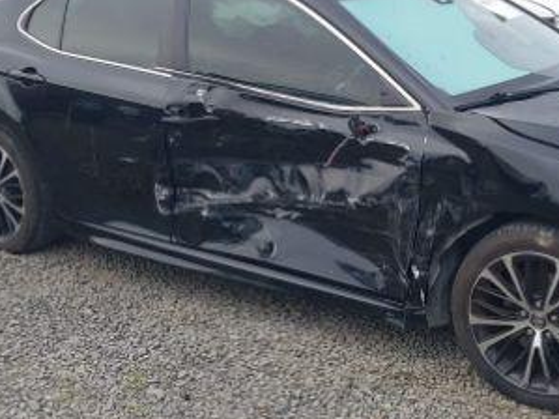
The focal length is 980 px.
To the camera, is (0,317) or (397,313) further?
(0,317)

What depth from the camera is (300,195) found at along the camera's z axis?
12.9 ft

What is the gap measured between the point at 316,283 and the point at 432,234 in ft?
1.94

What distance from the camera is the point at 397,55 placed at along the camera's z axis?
3813 mm

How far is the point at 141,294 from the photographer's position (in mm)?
4721

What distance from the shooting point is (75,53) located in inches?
186

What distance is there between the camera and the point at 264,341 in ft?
13.7

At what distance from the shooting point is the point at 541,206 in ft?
10.8

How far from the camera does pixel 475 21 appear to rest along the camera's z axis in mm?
4400

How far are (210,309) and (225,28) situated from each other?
126 centimetres

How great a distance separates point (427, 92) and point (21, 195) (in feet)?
7.63

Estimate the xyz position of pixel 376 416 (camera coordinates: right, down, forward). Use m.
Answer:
(0.36, 0.76, 3.57)

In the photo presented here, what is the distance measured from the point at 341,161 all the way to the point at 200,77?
82 cm

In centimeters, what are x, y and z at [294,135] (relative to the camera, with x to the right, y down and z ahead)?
(6, -29, 391)

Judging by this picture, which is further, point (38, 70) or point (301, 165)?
point (38, 70)

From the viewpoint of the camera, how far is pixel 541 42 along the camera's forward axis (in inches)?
178

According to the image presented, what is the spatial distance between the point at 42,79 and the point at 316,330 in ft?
5.85

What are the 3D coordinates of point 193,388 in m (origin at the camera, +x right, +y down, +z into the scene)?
(-0.33, 0.69, 3.85)

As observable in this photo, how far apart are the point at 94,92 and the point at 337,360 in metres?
1.66

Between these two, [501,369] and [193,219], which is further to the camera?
[193,219]

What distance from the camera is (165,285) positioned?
4.81 meters
